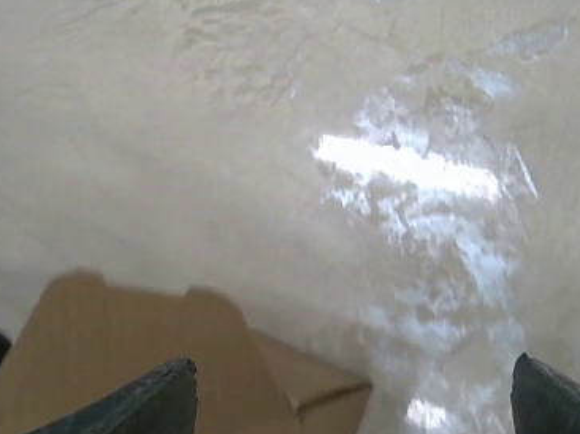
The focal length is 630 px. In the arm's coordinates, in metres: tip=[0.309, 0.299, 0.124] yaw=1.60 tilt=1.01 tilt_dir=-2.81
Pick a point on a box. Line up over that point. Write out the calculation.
Box: at (278, 417)
Where the gripper would land: (473, 356)
Offset right in the picture: about -0.050 m
Offset up in the picture: about -0.020 m
Picture right, in the arm's axes = (cos(yaw), sin(yaw)) = (cos(1.60), sin(1.60)) = (-0.029, 1.000)
Picture up, in the arm's axes = (-sin(yaw), cos(yaw)) = (-1.000, -0.029)
Move = offset right * picture right + offset up * picture up = -0.050 * (-0.029, 1.000) + (-0.020) * (-1.000, -0.029) = (0.021, -0.049) m
Goal = tip + move = (0.309, 0.299) + (0.021, -0.049) = (0.330, 0.250) m
Length of the move = sqrt(0.021^2 + (-0.049)^2) = 0.053 m
Lined up before the move (within 0.02 m)? 0.053 >= 0.02, so no
